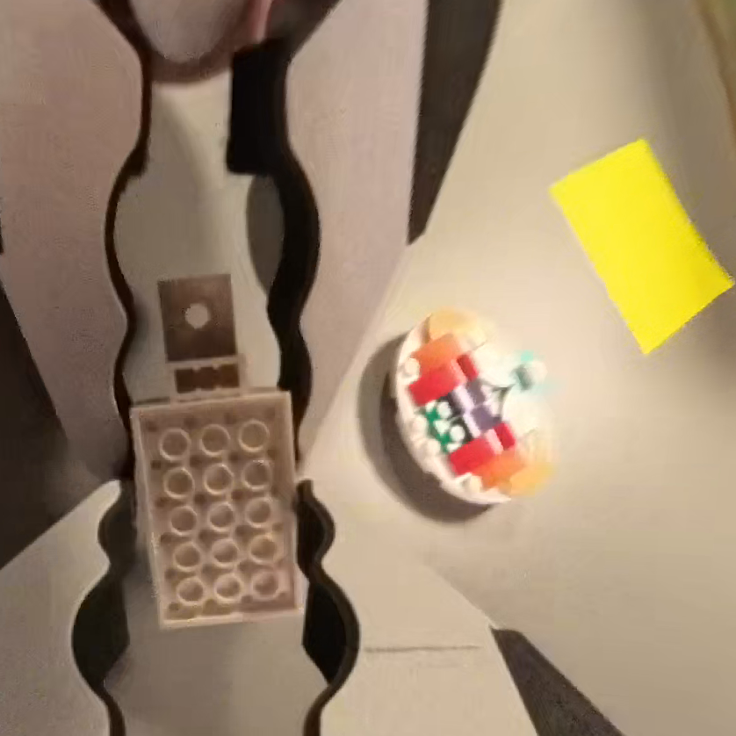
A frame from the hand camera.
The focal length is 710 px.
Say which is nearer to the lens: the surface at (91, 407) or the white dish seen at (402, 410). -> The surface at (91, 407) is nearer.
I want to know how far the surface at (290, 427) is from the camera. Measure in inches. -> Its depth is about 5.6 inches.
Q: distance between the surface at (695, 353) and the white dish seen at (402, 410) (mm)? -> ~178 millimeters
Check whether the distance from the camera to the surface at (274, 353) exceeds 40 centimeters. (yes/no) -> No.
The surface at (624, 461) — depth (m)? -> Looks like 0.292 meters.
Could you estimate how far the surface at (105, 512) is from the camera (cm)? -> Somewhere near 11.2 centimeters.
